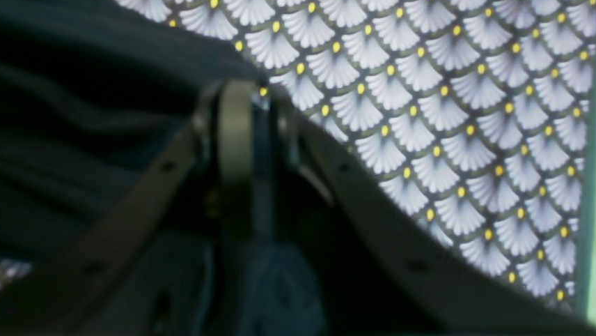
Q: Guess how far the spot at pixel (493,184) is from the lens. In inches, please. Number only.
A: 9.9
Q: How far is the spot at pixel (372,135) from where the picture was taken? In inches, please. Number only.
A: 9.2
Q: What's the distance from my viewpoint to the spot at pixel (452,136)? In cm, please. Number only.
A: 24.9
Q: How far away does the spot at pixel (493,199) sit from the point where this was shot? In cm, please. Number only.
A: 25.2
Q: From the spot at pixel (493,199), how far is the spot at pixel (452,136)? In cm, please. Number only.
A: 4.6
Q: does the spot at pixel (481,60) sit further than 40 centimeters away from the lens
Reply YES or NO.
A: NO
